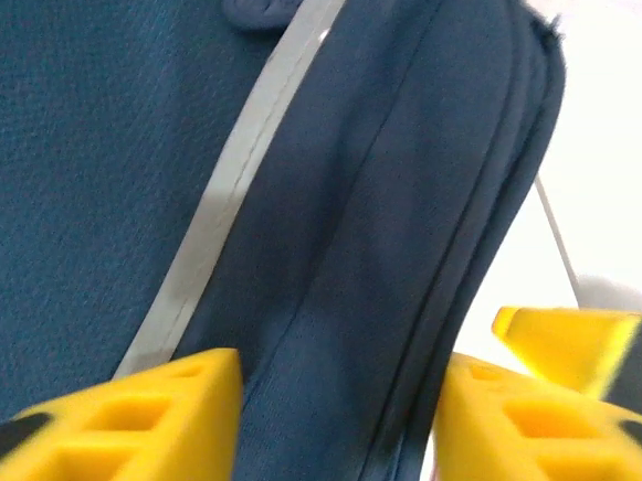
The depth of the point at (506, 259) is 43.8 cm.
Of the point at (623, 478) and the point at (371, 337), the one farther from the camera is the point at (371, 337).
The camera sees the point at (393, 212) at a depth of 9.8 cm.
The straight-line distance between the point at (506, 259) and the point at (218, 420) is 41.4 cm.
